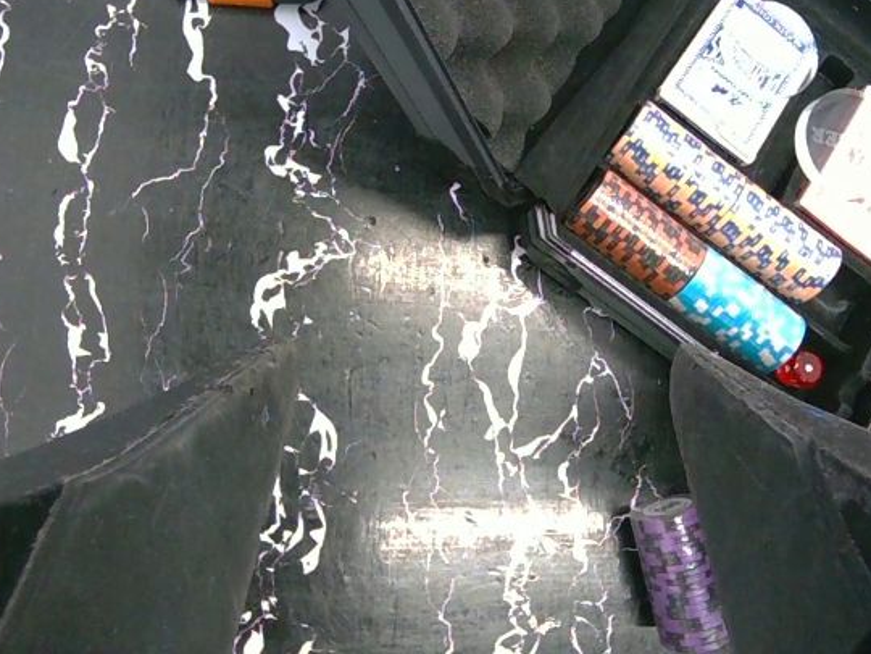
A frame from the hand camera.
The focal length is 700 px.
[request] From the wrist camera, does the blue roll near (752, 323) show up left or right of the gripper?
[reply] right
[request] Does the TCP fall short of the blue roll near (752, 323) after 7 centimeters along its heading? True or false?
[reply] True.
